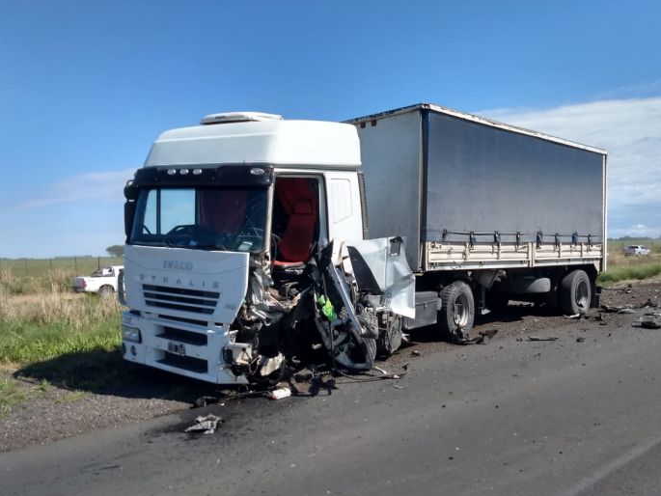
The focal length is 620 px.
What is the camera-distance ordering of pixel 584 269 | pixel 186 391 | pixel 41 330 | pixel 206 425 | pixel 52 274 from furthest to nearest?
pixel 52 274 > pixel 584 269 > pixel 41 330 > pixel 186 391 > pixel 206 425

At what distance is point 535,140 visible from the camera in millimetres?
12291

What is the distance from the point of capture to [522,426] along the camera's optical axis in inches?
236

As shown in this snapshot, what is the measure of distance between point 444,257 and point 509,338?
7.55ft

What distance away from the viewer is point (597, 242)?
1493 centimetres

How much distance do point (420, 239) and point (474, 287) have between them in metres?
2.44

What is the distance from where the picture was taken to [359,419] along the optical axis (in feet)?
20.7

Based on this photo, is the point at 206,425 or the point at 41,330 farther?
the point at 41,330

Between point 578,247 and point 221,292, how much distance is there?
10.0m

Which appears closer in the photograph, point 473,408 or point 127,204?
point 473,408

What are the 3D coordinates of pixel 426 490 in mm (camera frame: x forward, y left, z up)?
(4532, -708, -1781)

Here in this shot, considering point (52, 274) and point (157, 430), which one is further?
point (52, 274)

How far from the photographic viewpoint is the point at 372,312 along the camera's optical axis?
326 inches

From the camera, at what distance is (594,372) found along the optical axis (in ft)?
26.7

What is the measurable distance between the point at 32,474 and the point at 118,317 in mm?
6924

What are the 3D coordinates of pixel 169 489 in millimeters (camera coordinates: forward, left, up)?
(4649, 1201, -1803)

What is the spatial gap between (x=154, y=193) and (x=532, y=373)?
539 cm

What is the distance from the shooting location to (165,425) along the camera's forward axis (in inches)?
246

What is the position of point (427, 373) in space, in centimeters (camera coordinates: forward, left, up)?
(820, -129, -167)

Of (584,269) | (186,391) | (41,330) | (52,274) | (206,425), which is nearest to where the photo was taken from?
(206,425)

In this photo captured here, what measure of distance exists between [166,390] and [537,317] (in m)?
9.01

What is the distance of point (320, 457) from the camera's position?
17.2 ft

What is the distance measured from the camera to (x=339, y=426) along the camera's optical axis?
240 inches
